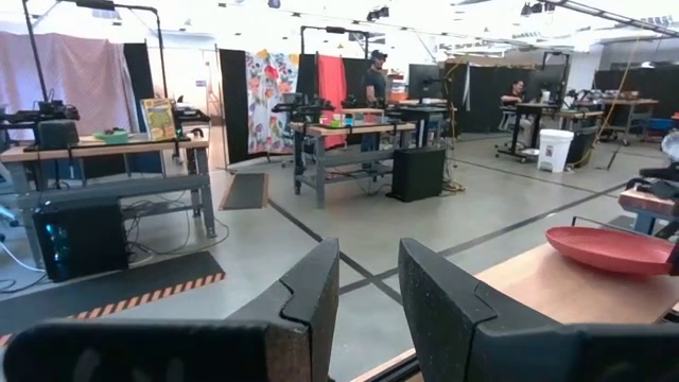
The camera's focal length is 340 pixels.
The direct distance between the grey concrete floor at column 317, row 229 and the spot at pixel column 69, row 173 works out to 2.07 metres.
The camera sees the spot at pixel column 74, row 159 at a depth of 2.57 metres.
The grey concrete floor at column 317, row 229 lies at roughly 3.21 metres from the camera.
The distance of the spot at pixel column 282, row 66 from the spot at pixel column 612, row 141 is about 5.50 metres.
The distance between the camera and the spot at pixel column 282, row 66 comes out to 5.15 metres.
